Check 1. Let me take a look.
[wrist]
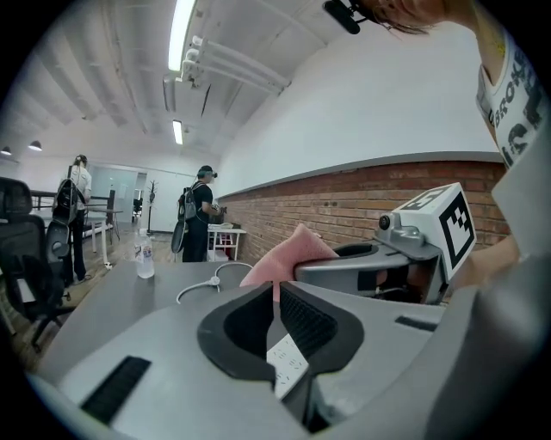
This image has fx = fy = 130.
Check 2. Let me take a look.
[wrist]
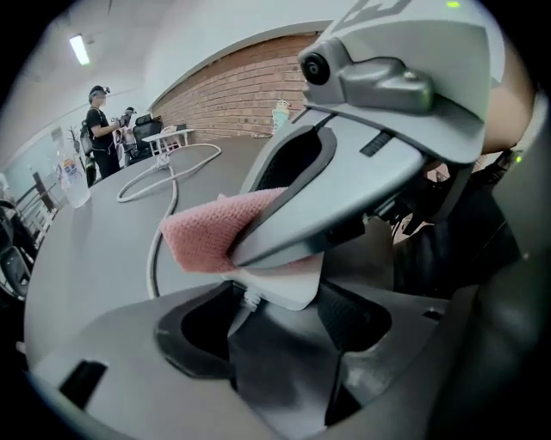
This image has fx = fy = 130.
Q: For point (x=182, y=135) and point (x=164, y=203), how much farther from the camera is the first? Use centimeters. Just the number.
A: 119.6
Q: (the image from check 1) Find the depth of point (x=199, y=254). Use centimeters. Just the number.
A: 171.0
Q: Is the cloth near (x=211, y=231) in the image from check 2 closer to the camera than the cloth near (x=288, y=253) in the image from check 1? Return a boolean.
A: true
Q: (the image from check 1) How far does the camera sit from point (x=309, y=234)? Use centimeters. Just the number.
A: 12.3
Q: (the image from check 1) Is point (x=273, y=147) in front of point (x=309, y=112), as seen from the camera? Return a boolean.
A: false
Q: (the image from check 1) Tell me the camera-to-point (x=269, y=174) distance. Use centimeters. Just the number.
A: 140.2
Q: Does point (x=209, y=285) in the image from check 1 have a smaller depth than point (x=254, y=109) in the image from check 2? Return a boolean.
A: true
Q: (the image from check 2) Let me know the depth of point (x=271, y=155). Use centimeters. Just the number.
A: 9.8
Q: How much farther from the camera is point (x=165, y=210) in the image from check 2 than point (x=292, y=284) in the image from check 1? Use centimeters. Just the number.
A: 7.4
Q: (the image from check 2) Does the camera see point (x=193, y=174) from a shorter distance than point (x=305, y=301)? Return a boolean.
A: false
